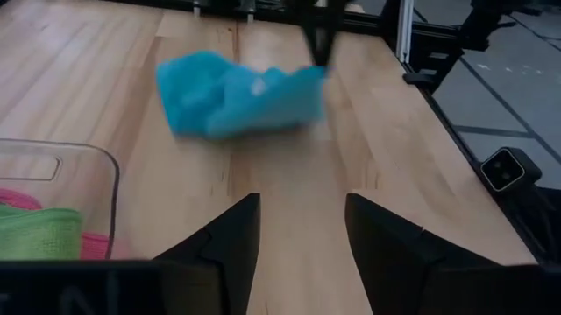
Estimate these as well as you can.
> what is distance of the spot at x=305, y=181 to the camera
It's 12.8 in away.
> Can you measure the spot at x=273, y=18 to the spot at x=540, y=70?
That's roughly 149.1 in.
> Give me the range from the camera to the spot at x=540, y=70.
The camera is 119.9 in from the spot at x=540, y=70.
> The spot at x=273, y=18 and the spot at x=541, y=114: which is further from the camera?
That would be the spot at x=541, y=114.
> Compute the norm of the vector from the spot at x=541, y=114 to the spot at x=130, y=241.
The distance is about 126.6 in.
